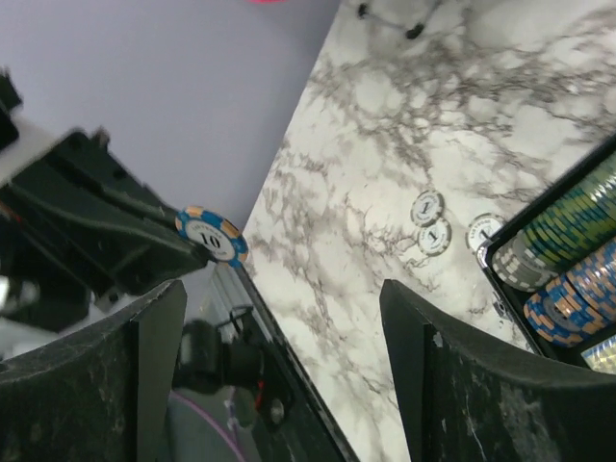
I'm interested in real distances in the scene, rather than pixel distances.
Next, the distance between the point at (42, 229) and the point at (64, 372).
7.9 inches

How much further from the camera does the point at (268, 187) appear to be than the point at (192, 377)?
8.9 inches

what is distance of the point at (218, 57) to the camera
27.1 inches

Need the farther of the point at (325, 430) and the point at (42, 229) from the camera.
the point at (325, 430)

